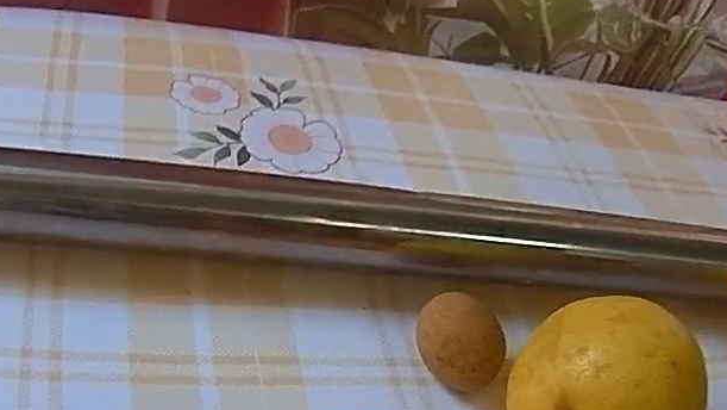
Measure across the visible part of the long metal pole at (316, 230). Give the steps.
Real size ≈ 2.6 cm
Edge pixels: (313, 265), (322, 181)
Size in the image = √((322 - 313)² + (265 - 181)²) = 84 px
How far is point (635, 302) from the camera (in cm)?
23.4
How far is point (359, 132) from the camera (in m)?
0.350
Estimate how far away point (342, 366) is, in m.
0.260
